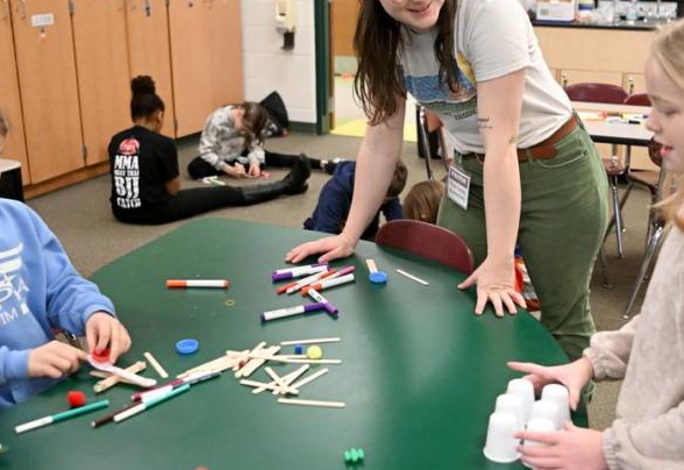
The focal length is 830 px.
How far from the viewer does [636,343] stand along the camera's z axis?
124 cm

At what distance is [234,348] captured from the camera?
5.16 ft

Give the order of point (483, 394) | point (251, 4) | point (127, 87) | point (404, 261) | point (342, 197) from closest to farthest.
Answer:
point (483, 394), point (404, 261), point (342, 197), point (127, 87), point (251, 4)

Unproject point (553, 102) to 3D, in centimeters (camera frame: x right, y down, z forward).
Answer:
(51, -32, 202)

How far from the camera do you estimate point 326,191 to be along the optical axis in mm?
3311

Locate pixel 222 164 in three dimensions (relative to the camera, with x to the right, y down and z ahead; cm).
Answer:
(-84, -50, 587)

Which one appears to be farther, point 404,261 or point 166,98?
point 166,98

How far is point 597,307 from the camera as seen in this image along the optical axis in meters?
3.79

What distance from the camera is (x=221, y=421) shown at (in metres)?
1.32

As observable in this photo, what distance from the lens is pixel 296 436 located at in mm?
1278

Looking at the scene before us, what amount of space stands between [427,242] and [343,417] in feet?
2.67

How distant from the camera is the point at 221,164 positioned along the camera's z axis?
586cm

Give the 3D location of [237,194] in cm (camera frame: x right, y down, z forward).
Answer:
(-65, -25, 521)

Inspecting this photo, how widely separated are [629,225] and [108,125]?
354cm

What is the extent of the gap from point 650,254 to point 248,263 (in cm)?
236

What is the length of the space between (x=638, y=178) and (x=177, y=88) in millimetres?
3668

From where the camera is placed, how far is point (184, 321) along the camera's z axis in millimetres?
1685

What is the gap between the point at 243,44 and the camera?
718 centimetres

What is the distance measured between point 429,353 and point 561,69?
466 cm

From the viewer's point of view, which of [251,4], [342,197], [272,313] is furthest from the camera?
[251,4]

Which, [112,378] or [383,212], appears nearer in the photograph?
[112,378]

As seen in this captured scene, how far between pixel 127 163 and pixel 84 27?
1387 millimetres

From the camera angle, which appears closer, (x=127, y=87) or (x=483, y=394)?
(x=483, y=394)
